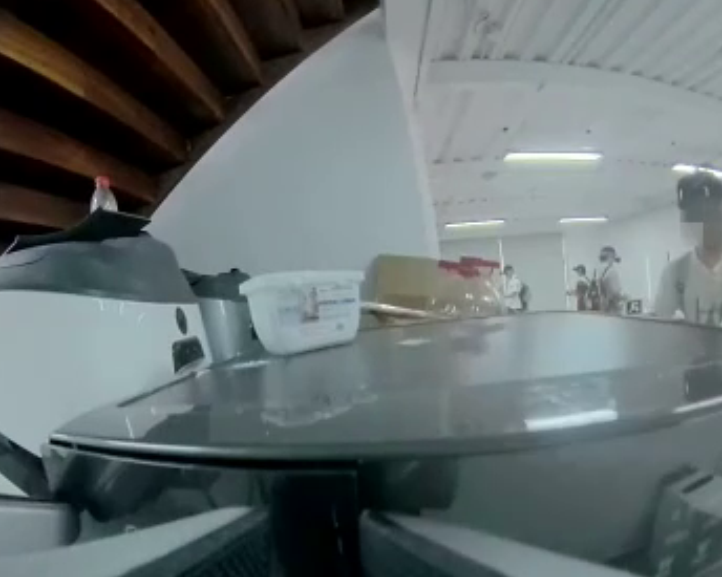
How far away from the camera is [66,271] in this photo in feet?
1.07

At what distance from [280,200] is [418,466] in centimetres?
159.1

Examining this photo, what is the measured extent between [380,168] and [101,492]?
169.0 centimetres

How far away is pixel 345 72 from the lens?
1583 millimetres

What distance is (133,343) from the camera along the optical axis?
0.38m

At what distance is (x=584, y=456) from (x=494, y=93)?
10.243ft

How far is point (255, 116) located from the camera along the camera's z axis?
4.962 feet

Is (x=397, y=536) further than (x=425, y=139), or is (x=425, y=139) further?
(x=425, y=139)

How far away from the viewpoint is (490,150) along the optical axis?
3565 mm

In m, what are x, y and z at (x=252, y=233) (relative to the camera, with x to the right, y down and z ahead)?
(-0.524, -0.281, 1.530)

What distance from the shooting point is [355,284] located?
0.44 metres

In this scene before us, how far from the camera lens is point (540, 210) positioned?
4.65 metres

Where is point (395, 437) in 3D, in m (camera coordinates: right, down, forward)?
(0.013, 0.052, 0.104)

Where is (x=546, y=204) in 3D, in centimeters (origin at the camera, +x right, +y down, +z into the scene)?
(274.5, -131.9, 456.0)

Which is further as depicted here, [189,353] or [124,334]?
[189,353]

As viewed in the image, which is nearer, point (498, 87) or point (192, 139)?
point (192, 139)

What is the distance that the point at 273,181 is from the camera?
1.54 m

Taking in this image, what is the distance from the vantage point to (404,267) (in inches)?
56.70

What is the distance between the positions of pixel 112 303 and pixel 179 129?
54.80 inches

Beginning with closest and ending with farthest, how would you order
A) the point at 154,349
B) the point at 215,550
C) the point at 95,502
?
1. the point at 215,550
2. the point at 95,502
3. the point at 154,349

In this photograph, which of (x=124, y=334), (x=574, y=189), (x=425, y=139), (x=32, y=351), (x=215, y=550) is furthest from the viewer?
(x=574, y=189)

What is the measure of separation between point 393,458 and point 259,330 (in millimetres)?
323

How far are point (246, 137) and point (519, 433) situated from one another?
174.3cm
